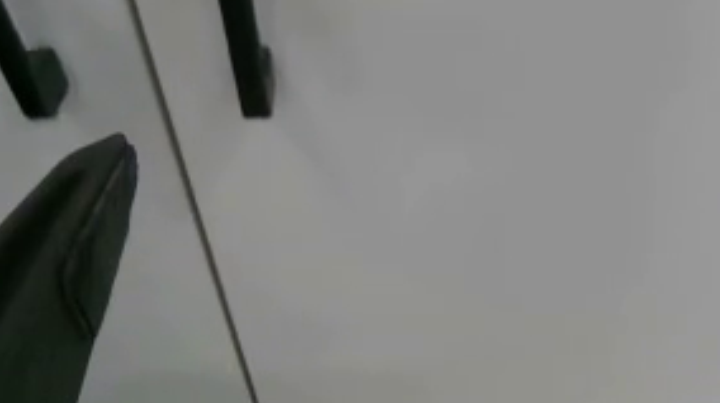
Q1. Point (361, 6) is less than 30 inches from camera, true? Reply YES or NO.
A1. YES

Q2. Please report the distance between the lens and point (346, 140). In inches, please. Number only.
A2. 13.9

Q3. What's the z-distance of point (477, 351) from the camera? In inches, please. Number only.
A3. 19.2

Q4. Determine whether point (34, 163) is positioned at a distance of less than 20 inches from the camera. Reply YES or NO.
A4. YES

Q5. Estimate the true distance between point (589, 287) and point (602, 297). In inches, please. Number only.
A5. 0.5

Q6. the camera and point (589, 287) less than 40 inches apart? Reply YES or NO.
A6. YES

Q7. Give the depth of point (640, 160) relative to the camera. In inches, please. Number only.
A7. 14.6

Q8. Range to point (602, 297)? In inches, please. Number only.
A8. 17.8

